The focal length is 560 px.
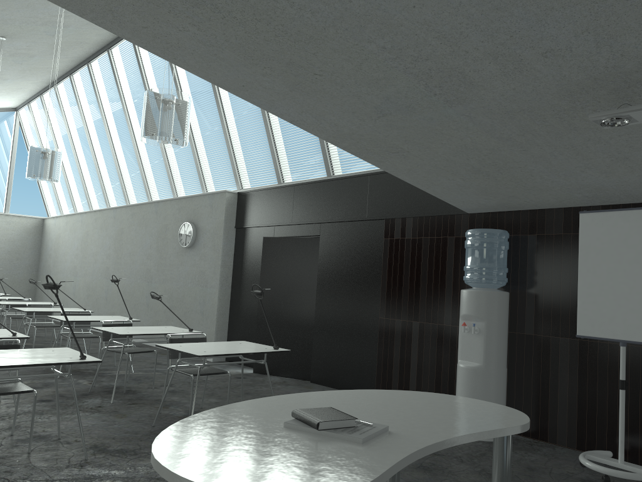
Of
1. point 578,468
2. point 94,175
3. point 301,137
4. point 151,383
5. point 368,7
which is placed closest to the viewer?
point 368,7

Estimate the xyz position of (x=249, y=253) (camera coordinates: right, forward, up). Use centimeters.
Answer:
(-104, 807, -19)

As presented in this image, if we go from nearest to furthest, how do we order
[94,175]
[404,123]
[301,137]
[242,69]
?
[242,69] < [404,123] < [301,137] < [94,175]

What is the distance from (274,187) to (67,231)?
25.1 feet

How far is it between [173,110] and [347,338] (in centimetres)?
345

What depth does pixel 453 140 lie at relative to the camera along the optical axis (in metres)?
3.74

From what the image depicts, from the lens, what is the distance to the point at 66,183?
13371mm

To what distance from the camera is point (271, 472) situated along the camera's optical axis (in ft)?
4.82

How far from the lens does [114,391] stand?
17.3 ft

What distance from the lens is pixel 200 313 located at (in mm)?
8462

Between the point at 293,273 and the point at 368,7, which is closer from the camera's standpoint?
the point at 368,7

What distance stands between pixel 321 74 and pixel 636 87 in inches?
63.4

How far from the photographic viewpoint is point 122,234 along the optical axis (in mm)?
10867

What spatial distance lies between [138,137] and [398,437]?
31.4ft

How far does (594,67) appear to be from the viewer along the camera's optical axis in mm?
2627

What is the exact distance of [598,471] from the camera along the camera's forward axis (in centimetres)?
380

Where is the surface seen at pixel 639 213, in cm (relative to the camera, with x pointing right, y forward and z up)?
(226, 395, 19)

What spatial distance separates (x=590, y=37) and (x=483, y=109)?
86cm

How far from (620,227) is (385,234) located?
2.59 meters

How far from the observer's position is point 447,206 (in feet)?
18.4

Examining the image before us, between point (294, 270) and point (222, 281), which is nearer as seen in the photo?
point (294, 270)

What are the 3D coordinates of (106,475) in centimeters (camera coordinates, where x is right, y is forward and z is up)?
(-132, 342, -144)

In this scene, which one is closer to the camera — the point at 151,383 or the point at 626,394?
the point at 626,394
